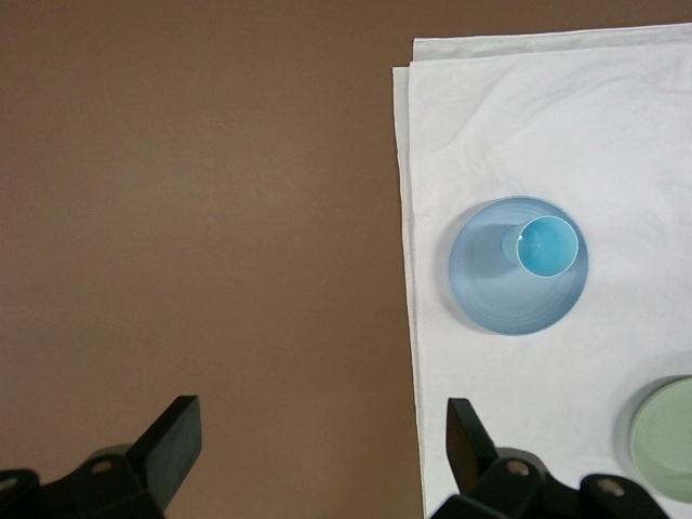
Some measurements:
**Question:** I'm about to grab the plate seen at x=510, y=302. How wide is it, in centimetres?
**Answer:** About 19.3 centimetres, judging by the image.

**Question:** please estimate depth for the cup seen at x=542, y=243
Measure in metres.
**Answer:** About 0.574 metres from the camera.

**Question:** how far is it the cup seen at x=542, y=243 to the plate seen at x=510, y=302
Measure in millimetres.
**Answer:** Straight line: 94 millimetres.

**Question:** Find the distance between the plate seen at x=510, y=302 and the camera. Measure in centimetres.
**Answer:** About 60.6 centimetres from the camera.

